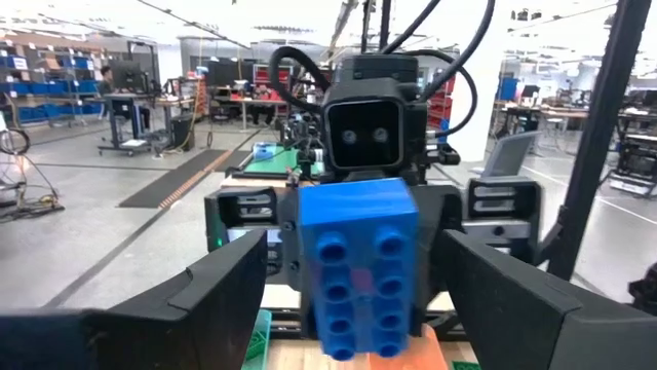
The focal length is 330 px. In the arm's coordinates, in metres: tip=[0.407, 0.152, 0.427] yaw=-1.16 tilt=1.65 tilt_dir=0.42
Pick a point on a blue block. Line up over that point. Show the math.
Blue block: at (356, 261)
Going straight down, the gripper lands at: (360, 266)
Gap right in the picture: about -0.002 m
Gap up in the picture: about -0.005 m
Picture right, in the arm's axes = (cos(yaw), sin(yaw)) = (cos(-1.16), sin(-1.16)) = (0.399, -0.917)
Picture up, in the arm's axes = (-sin(yaw), cos(yaw)) = (0.917, 0.399)
Move = gap right * picture right + gap up * picture up = -0.002 * (0.399, -0.917) + (-0.005) * (0.917, 0.399) = (-0.005, 0.000) m
New position = tip + move = (0.407, 0.152) + (-0.005, 0.000) = (0.402, 0.152) m
Length of the move = sqrt((-0.005)^2 + 0.000^2) = 0.005 m
Lined up before moving (within 0.02 m)? 0.005 < 0.02, so yes
